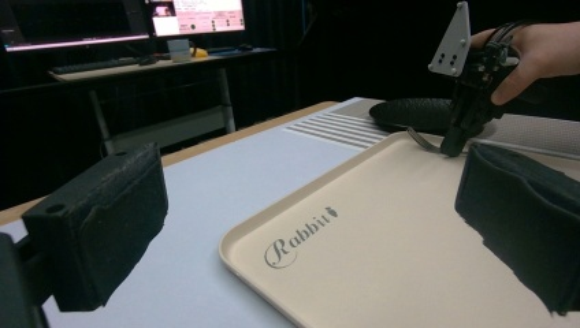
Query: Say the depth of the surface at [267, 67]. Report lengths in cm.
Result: 234.1
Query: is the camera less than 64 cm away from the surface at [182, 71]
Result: no
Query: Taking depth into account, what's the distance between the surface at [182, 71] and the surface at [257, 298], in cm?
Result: 115.9
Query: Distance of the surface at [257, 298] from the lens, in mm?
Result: 228
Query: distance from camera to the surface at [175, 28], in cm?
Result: 147.7
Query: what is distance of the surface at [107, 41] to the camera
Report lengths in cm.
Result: 153.5
